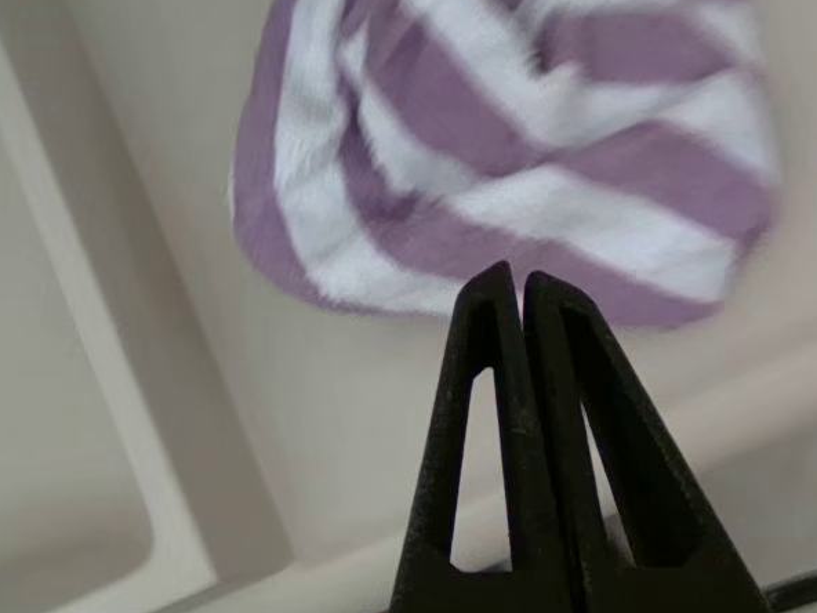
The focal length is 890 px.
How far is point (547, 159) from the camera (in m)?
0.272
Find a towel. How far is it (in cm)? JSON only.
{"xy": [505, 108], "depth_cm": 26.9}
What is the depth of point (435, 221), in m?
0.279
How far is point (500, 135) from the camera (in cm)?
27.2
